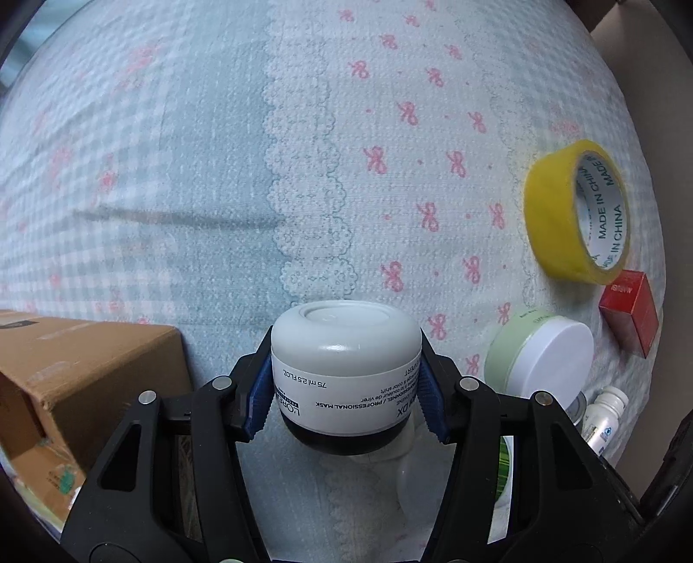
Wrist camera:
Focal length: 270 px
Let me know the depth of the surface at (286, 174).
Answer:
4.8 inches
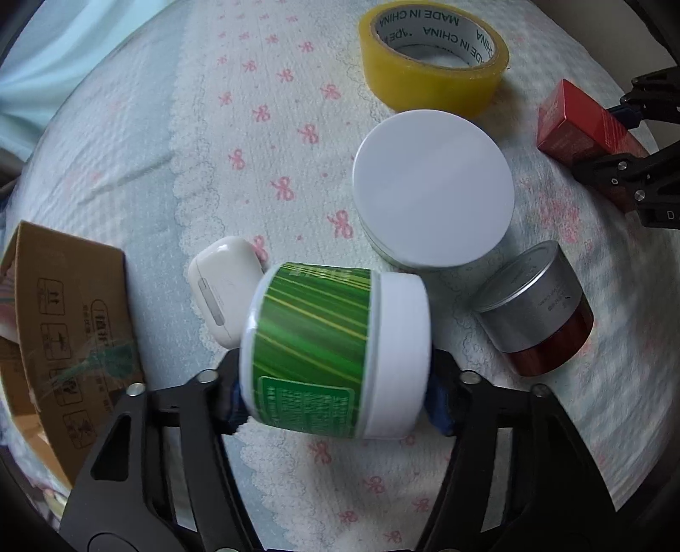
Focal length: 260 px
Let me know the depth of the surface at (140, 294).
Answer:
5.7 inches
